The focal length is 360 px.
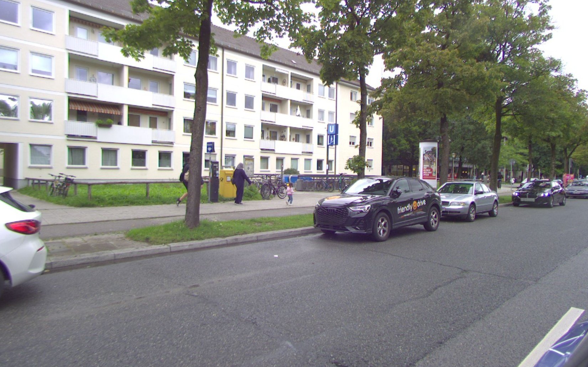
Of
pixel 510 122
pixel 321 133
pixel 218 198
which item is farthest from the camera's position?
pixel 321 133

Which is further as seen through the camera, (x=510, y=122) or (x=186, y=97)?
(x=186, y=97)

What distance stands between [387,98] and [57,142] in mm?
21767

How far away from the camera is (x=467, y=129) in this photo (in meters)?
51.2

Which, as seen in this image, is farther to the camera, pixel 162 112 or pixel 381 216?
pixel 162 112

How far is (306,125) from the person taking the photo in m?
42.8

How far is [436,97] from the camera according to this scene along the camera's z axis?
57.9ft

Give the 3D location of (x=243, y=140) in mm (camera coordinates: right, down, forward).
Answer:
(-5068, -4053, 34740)

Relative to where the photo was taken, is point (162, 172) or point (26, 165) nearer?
point (26, 165)

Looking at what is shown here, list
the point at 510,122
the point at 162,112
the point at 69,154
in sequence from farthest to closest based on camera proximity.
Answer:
the point at 162,112 > the point at 510,122 > the point at 69,154

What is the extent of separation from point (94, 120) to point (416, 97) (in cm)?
2302

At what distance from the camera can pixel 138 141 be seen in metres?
27.4

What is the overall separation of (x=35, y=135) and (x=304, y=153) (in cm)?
2591

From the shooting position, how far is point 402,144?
5459 cm

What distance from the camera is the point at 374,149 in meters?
51.2

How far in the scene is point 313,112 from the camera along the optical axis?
137 ft

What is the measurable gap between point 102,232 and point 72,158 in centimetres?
2035

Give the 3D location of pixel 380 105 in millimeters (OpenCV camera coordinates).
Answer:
(4621, -4019, 19274)

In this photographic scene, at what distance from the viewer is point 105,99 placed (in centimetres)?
2553

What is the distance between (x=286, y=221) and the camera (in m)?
10.7

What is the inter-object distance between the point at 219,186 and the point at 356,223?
8793 mm

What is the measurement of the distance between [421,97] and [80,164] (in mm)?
22980

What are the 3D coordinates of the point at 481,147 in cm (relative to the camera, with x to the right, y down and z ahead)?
(2597, -481, 5076)
